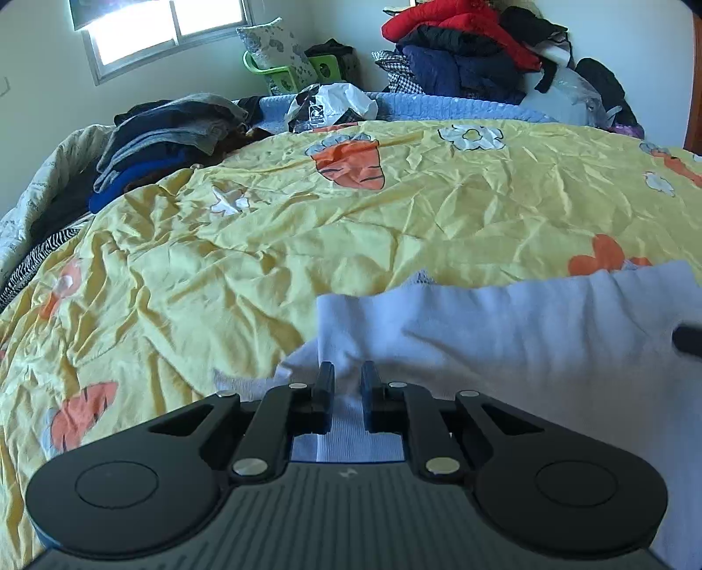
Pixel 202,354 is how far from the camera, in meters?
0.200 meters
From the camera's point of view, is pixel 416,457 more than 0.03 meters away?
Yes
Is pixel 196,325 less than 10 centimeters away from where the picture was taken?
No
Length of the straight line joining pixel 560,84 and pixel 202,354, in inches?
64.2 inches
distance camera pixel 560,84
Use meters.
1.010 meters
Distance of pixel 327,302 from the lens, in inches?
7.7 inches
